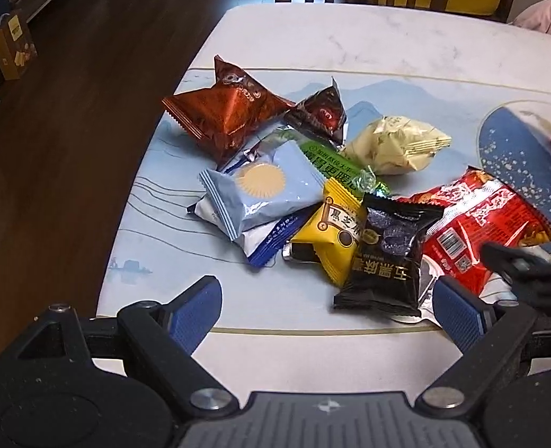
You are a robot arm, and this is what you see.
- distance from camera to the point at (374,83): 40 cm.
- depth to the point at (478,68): 42 cm.
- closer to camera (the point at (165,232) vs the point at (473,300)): The point at (473,300).
